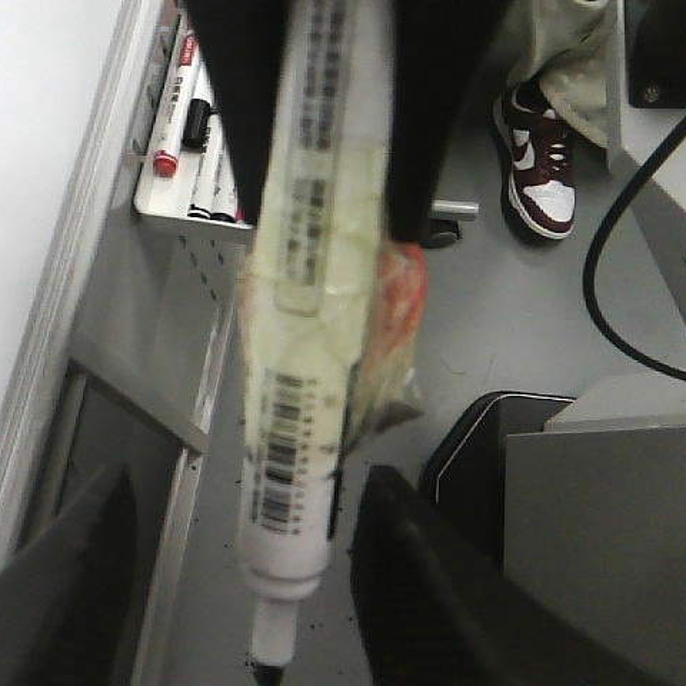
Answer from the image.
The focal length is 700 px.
Question: how much do we translate the arm in the plane at right angles to the fingers to target the white marker at pixel <180, 86>
Answer in m.
Answer: left by 0.039 and up by 0.048

Question: Suppose you drive the end effector forward by 0.8 m. Would you still come up short of the white marker at pixel <180, 86>?
Answer: no

